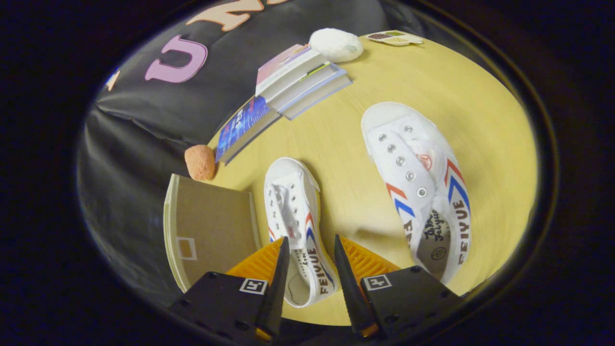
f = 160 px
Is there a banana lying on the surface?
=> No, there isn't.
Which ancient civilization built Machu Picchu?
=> Machu Picchu was built by the Inca civilization.
How much is the distance from the tan storage box located at (206, 230) to the larger-looking shoe located at (418, 178)?
=> 29.5 cm.
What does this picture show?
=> A wide-angle view past a gripper's two jaws shows a pair of white sneakers on a yellowish wooden surface, with a tan box, some books and a few small items around them.
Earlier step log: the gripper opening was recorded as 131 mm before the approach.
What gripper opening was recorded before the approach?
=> The recorded gripper opening was 131 mm.
